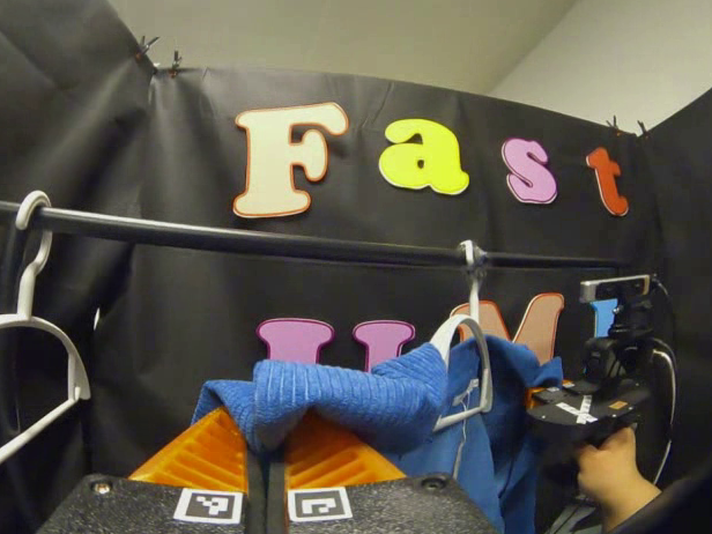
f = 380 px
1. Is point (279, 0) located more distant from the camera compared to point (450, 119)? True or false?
true
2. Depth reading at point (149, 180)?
about 69.0 centimetres
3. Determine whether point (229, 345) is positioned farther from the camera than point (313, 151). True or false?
false
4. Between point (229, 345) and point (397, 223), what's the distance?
about 44.9 centimetres
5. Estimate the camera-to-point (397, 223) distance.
about 80.0 centimetres
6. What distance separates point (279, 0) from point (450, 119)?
about 162.1 centimetres
